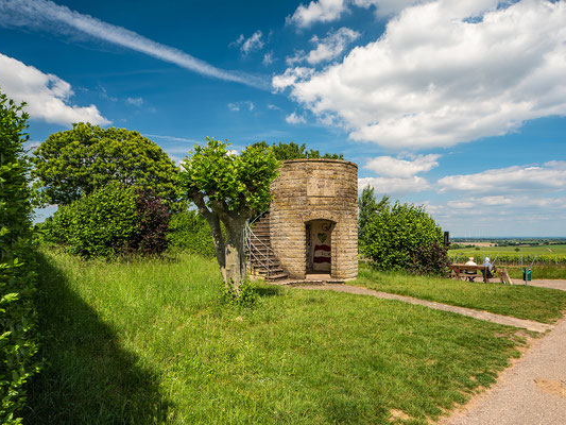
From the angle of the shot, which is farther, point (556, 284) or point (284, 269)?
point (556, 284)

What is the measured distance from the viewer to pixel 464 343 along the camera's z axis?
6.29m

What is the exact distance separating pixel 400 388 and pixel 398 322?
3.14 metres

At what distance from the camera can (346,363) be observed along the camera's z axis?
195 inches

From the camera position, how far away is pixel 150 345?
4.93 meters

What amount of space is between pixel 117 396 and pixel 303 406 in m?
2.19

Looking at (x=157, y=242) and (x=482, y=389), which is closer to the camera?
(x=482, y=389)

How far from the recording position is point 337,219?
1332cm

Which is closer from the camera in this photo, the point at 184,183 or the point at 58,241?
the point at 184,183

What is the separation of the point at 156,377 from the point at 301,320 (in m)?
3.46

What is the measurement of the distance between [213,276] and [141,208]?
4925 millimetres

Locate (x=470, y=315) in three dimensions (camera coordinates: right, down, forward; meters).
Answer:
(5.30, 2.89, 8.59)

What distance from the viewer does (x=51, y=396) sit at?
3.48 m

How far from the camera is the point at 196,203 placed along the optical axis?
26.2ft

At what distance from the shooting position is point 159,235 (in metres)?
13.1

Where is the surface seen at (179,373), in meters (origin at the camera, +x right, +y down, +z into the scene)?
(-1.41, 2.22, 4.30)

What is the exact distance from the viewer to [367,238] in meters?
17.0

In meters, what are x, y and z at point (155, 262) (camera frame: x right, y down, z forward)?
(-4.81, 1.91, 11.83)

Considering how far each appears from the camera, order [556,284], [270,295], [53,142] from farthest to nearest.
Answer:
1. [53,142]
2. [556,284]
3. [270,295]

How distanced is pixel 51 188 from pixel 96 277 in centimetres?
1888

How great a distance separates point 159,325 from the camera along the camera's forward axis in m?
5.77

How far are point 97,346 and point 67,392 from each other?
1.19 m

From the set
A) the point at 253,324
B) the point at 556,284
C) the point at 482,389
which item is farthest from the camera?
the point at 556,284
